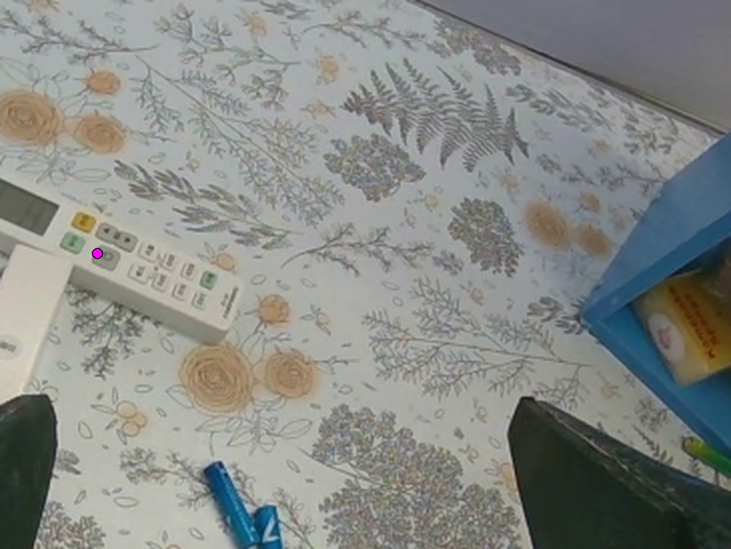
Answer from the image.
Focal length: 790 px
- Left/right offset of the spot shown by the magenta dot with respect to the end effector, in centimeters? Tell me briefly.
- Should be 9.6 cm to the left.
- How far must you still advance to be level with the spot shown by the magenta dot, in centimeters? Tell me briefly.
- Roughly 19.4 cm ahead of the tips.
